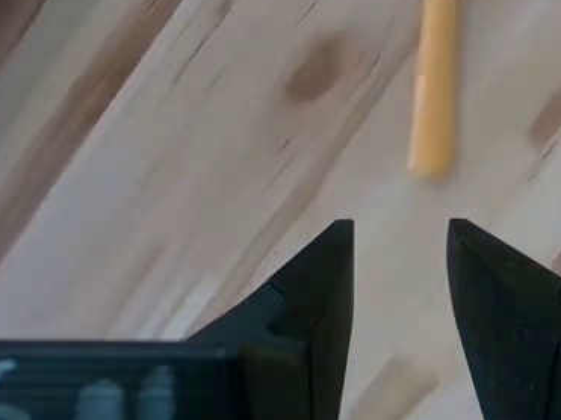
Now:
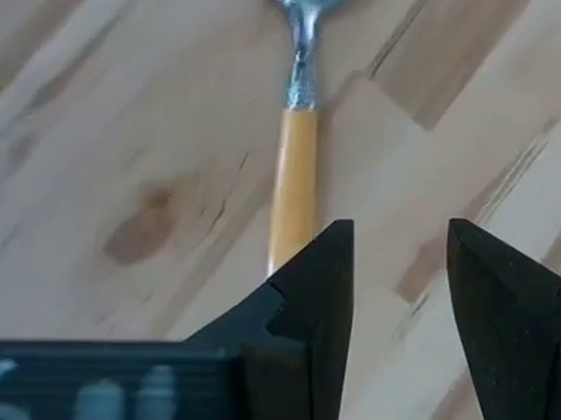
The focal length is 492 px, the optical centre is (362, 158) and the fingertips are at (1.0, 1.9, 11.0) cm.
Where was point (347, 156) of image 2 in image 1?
[482, 11]
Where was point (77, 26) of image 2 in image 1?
out of view
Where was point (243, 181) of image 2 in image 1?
[395, 31]
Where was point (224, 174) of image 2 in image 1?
[379, 26]
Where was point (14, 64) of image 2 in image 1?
out of view
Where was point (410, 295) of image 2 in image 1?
[540, 139]
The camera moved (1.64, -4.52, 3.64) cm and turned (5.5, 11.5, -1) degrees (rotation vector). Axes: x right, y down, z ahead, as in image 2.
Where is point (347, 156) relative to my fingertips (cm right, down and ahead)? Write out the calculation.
Same point in image 1: (482, 11)
Lens distortion: small
Corrected for the turn = (482, 11) rotated by (-5.5, -11.5, 1) degrees = (381, 66)
Parallax in y = 66 - 156 = -90 px
Pixels from centre = 66 - 158 = -92 px
Depth = (focal length × move down - pixels from centre × move ahead) / parallax = (492 × (-4.52) - (-92) × 3.64) / (-90) = (-2223.84 - (-334.88)) / (-90) = -1888.96 / (-90) = 21.0 cm
Right of the camera = (x - centre x) × depth / focal length = (347 - 362) × 21.0 / 492 = -0.6 cm
Down from the camera = (y - centre y) × depth / focal length = (156 - 158) × 21.0 / 492 = -0.1 cm
Offset = (right, down, depth) - fingertips = (-0.6, -0.1, 21.0) - (1.0, 1.9, 11.0) = (-1.6, -2.0, 10.0) cm
Would the fingertips close on that exact spot? no
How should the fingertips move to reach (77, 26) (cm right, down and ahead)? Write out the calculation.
Same point in image 1: out of view, so can't triangulate
Depth by eye ≈ 17.0 cm
Right of the camera ≈ -10.0 cm
Down from the camera ≈ -4.6 cm
Offset = (right, down, depth) - fingertips = (-10.0, -4.6, 17.0) - (1.0, 1.9, 11.0) = (-11.0, -6.5, 6.0) cm
Would the fingertips close on that exact spot? no
